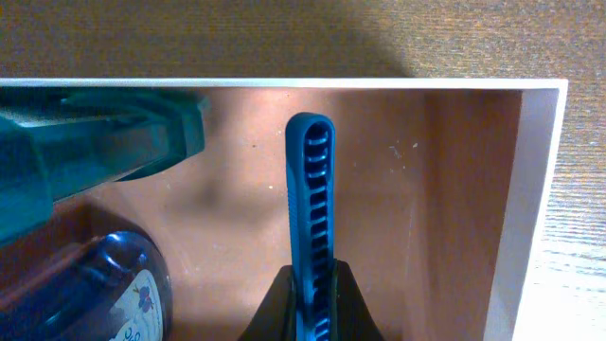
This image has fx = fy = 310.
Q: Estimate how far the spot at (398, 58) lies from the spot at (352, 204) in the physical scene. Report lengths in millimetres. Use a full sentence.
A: A string stretched from the spot at (352, 204) to the spot at (398, 58) would measure 80 mm.
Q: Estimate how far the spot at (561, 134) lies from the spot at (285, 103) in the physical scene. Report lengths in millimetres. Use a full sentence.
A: A string stretched from the spot at (285, 103) to the spot at (561, 134) would measure 144 mm.
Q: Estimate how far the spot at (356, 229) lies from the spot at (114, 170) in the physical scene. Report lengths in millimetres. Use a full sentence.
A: A string stretched from the spot at (114, 170) to the spot at (356, 229) would measure 124 mm.
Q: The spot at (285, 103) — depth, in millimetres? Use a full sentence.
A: Looking through the camera, the spot at (285, 103) is about 162 mm away.
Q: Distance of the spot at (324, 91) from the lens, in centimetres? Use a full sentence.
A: Measured from the camera, the spot at (324, 91) is 15.9 cm away.
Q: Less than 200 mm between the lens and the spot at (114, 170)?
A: Yes.
